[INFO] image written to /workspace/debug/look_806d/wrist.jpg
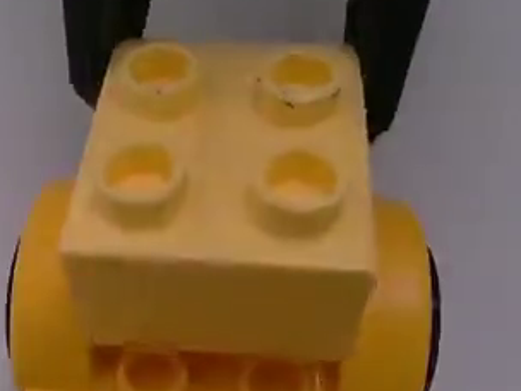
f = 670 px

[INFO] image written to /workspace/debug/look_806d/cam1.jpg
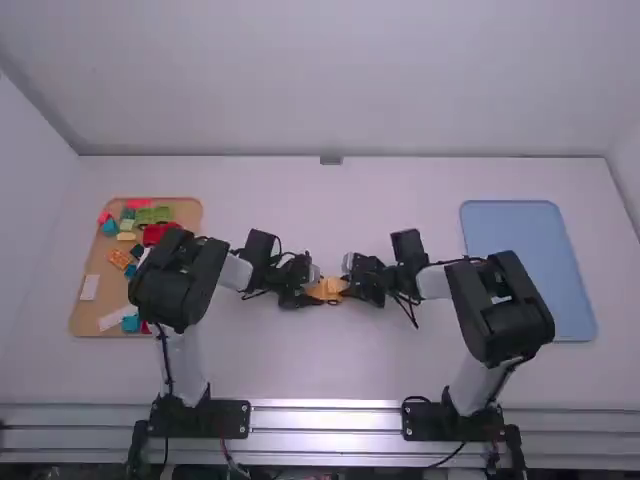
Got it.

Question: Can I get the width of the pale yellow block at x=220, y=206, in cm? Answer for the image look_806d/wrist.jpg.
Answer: 3.3

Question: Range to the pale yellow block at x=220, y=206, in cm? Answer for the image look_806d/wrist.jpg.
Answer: 7.2

